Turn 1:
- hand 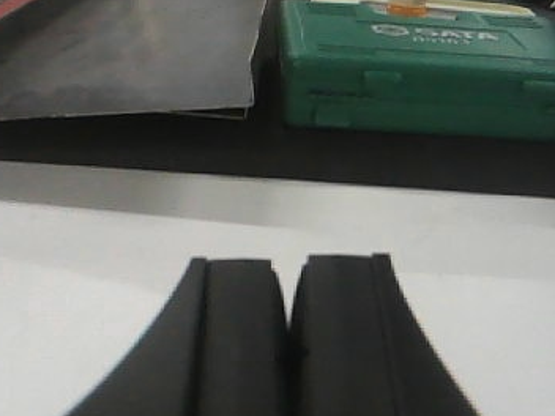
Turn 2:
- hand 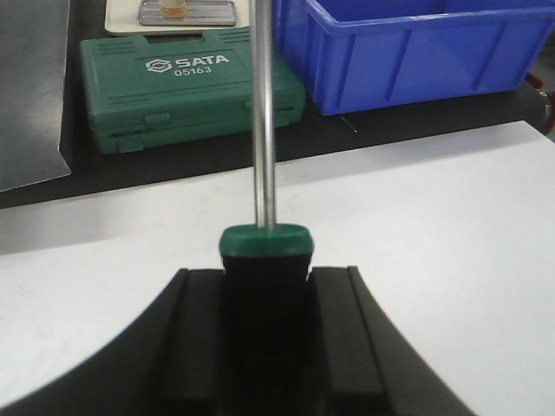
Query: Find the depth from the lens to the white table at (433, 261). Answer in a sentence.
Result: It's roughly 59.1 centimeters from the lens.
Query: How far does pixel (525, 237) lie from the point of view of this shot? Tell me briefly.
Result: 63.4 centimeters.
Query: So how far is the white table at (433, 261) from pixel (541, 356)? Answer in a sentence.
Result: My estimate is 16.0 centimeters.
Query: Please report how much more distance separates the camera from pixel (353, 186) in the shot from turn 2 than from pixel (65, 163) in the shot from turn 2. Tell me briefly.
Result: About 16.0 centimeters further away.
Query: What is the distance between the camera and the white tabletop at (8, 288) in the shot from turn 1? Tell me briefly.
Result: Looks like 54.3 centimeters.
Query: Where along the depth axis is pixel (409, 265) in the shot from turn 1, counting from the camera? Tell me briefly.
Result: Depth: 61.5 centimeters.
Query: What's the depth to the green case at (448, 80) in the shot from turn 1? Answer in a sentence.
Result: I'd say 73.7 centimeters.
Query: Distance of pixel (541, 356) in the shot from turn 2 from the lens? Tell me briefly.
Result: About 49.6 centimeters from the camera.
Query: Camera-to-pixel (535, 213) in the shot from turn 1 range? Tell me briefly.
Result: 71.1 centimeters from the camera.
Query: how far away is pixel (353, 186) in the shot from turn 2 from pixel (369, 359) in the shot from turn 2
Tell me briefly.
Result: 62.6 centimeters
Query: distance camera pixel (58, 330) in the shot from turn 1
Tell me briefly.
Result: Around 50.8 centimeters.
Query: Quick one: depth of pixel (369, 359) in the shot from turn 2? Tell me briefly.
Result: Looks like 8.0 centimeters.
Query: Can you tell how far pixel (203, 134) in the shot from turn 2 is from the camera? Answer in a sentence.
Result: That's 69.0 centimeters.
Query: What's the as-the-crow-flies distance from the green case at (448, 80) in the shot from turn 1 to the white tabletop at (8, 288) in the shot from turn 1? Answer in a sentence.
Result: I'd say 43.4 centimeters.
